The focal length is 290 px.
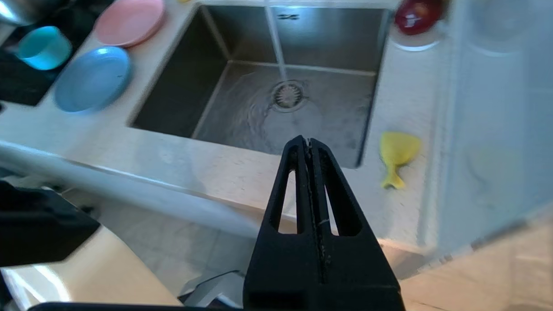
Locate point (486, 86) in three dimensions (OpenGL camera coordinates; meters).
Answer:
(0.358, 0.118, -0.487)

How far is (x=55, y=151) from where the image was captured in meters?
0.652

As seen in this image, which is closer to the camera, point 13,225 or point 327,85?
point 13,225

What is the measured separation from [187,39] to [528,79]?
747mm

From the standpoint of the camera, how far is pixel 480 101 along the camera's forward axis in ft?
1.569

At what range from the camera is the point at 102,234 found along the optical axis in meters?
0.276

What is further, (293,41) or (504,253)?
(293,41)

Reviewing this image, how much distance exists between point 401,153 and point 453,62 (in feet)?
0.625

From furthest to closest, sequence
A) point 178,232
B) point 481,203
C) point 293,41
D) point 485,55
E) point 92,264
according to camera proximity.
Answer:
point 178,232, point 293,41, point 485,55, point 481,203, point 92,264

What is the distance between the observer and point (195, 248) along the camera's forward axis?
152.1cm

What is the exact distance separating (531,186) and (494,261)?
0.197 metres

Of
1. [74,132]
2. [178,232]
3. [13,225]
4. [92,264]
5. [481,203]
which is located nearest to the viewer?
[13,225]

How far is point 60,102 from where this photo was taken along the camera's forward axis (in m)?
0.687

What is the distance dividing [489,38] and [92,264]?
2.277 ft

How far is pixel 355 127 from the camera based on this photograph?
2.505ft

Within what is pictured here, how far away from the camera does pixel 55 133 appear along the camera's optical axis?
2.221 ft

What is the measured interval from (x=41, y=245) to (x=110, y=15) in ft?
2.590

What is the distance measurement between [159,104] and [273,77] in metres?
0.358

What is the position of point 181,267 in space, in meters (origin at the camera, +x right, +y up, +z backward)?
(-0.499, -0.581, -1.488)

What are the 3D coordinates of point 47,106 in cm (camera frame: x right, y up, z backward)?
(-58.1, 12.5, -72.7)

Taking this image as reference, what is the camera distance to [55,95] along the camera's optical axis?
2.281 ft

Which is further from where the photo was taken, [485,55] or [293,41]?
[293,41]

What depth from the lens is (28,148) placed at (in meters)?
0.676
